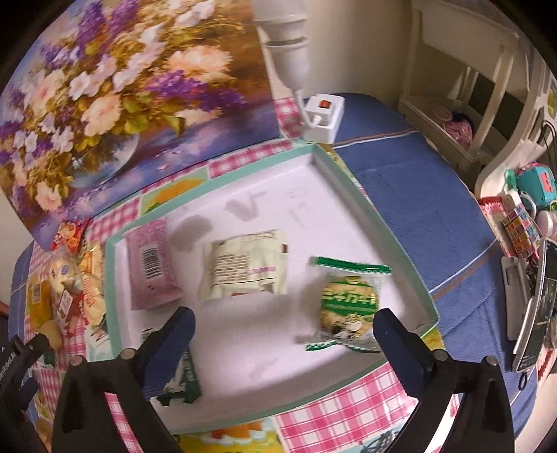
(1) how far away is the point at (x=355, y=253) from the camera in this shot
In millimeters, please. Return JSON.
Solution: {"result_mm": 198}
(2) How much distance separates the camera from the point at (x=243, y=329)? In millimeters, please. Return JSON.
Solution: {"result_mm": 177}
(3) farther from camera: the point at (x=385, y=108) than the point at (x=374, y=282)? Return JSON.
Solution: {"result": true}
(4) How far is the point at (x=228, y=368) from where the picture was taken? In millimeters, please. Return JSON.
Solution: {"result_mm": 162}
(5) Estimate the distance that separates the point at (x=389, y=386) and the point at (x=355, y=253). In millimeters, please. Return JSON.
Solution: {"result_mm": 132}
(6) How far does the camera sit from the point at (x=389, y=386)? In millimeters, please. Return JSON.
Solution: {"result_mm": 141}
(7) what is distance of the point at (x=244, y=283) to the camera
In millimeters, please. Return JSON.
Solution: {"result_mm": 177}
